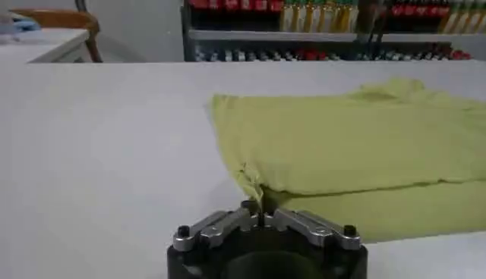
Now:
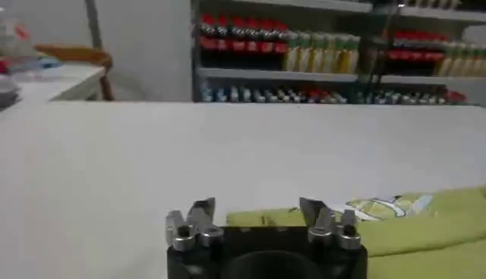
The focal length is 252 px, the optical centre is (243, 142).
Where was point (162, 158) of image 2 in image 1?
[146, 118]
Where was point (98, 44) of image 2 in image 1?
[82, 9]
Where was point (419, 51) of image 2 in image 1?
[424, 7]
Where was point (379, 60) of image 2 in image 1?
[381, 17]
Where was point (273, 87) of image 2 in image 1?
[269, 50]
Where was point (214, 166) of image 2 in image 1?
[200, 124]
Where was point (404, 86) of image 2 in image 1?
[406, 45]
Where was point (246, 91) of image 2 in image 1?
[241, 54]
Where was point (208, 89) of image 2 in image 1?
[201, 53]
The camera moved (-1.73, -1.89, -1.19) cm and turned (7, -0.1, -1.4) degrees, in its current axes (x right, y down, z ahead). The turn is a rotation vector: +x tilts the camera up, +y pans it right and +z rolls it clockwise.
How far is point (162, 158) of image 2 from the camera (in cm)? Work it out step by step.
In image 1: (146, 118)
Lens distortion: small
Corrected for the turn = (146, 118) rotated by (-7, 0.1, 1.4) degrees = (147, 147)
Parallax in x = 147 − 162 = -15 px
Pixels from centre = 147 − 243 = -96 px
Depth = (focal length × move right − pixels from centre × move ahead) / parallax = (252 × (-1.73) − (-96) × (-1.19)) / (-15) = (-435.96 − 114.24) / (-15) = -550.2 / (-15) = 36.7 cm
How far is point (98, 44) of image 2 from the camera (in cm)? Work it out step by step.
In image 1: (82, 9)
Lens distortion: small
Corrected for the turn = (82, 9) rotated by (-7, 0.1, 1.4) degrees = (94, 43)
Parallax in x = 94 − 98 = -4 px, too small to triangulate
Estimated depth ≈ 165.1 cm
